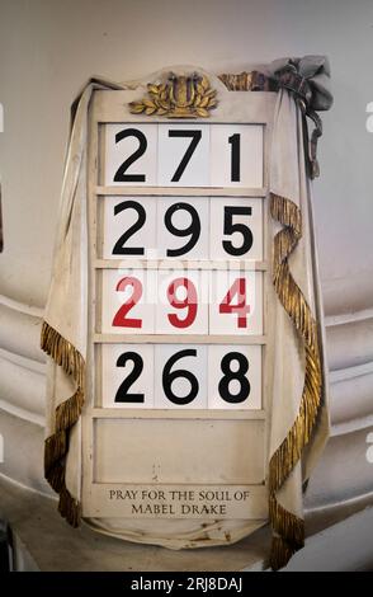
* **length of the carved gold laurel wreath @ (x=178, y=98):** 0.16 metres
* **line length the blank white panel @ (x=178, y=451) to the carved gold laurel wreath @ (x=178, y=98):** 0.65 metres
* **the carved ribbon bow @ (x=306, y=95) grip opening:** 0.10 metres
